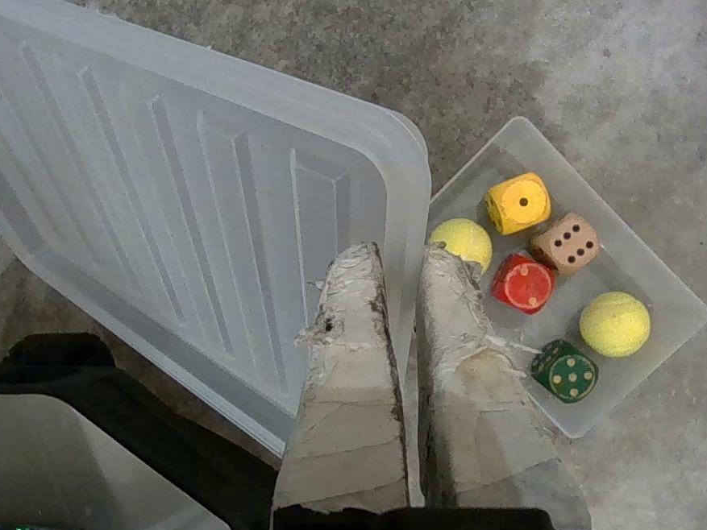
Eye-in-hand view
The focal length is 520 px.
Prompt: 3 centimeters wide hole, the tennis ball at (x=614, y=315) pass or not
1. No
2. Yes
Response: 1

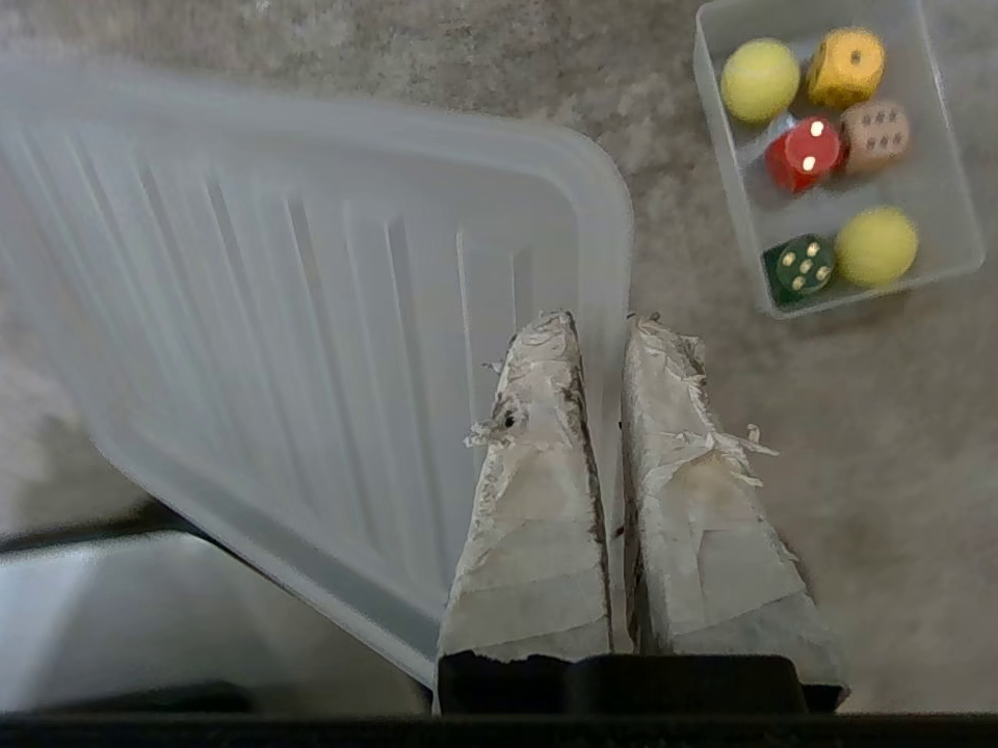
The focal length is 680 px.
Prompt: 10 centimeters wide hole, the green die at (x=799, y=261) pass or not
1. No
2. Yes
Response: 2

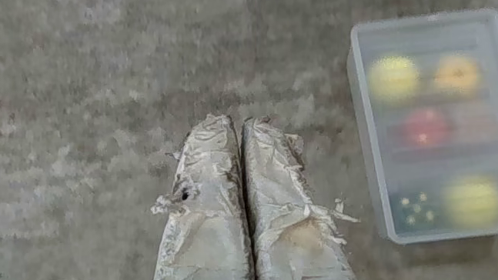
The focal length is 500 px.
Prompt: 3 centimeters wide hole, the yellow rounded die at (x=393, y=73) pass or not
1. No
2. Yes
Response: 1

